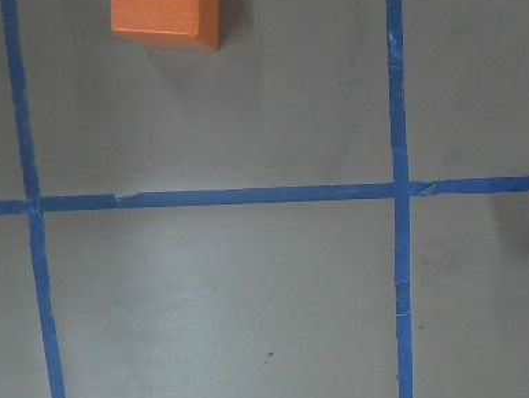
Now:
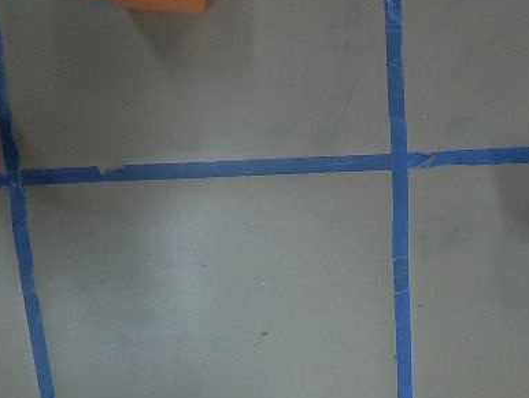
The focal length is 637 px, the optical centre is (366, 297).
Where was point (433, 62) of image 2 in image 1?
[433, 97]
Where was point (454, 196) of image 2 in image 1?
[453, 223]
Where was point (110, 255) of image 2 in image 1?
[124, 279]
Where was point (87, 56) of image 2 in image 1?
[105, 91]
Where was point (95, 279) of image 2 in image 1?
[109, 301]
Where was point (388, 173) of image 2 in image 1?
[391, 201]
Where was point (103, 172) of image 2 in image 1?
[118, 199]
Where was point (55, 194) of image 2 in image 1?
[72, 220]
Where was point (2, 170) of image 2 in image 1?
[22, 198]
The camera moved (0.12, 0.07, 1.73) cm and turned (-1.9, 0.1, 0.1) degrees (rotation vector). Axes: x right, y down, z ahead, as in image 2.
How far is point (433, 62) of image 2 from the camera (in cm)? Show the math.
In image 1: (433, 97)
Lens distortion: small
With the camera's turn undone = (433, 97) rotated by (1.9, -0.1, -0.1) degrees = (432, 73)
Disparity in y = 73 − 62 = 11 px
Pixels from centre = 73 − 297 = -224 px
Depth = (focal length × move down − pixels from centre × move ahead) ÷ disparity = (637 × 0.07 − (-224) × 1.73) ÷ 11 = (44.59 − (-387.52)) ÷ 11 = 432.11 ÷ 11 = 39.3 cm
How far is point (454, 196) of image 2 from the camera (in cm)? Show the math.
In image 1: (453, 223)
Lens distortion: small
With the camera's turn undone = (453, 223) rotated by (1.9, -0.1, -0.1) degrees = (452, 201)
Disparity in y = 201 − 196 = 5 px, too small to triangulate
Estimated depth ≈ 40.5 cm
